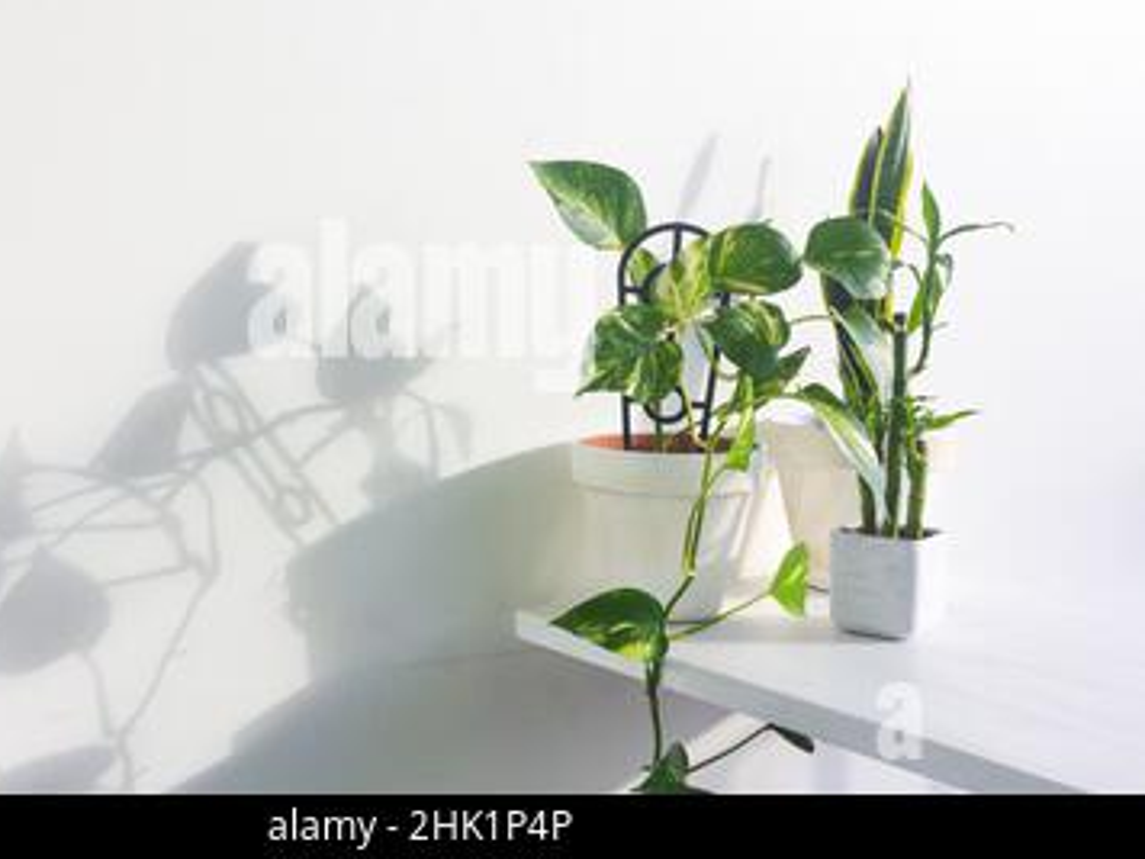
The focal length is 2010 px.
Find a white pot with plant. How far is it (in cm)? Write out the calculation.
Location: (689, 439)
Edge pixels: (657, 793), (702, 233)
Size in the image = √((702 - 657)² + (793 - 233)²) = 562 px
True size ≈ 33.6 cm
Distance from the camera = focal length · true size / size in the image = 2010 · 33.6 / 562 = 120.2 cm
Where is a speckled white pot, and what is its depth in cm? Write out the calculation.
Location: (889, 583)
Edge pixels: (834, 587), (947, 580)
Size in the image = √((947 - 834)² + (587 - 580)²) = 113 px
True size ≈ 6.8 cm
Distance from the camera = focal length · true size / size in the image = 2010 · 6.8 / 113 = 121.0 cm
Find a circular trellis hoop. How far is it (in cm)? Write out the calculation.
Location: (641, 294)
Edge pixels: (657, 226), (670, 426)
Size in the image = √((670 - 657)² + (426 - 226)²) = 200 px
True size ≈ 12.8 cm
Distance from the camera = focal length · true size / size in the image = 2010 · 12.8 / 200 = 128.6 cm
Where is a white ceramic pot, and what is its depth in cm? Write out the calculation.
Location: (824, 484)
Edge pixels: (779, 487), (953, 464)
Size in the image = √((953 - 779)² + (487 - 464)²) = 176 px
True size ≈ 11.7 cm
Distance from the camera = focal length · true size / size in the image = 2010 · 11.7 / 176 = 133.6 cm
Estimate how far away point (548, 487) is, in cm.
136.3
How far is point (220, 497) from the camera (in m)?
1.247
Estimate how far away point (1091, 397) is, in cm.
165.4
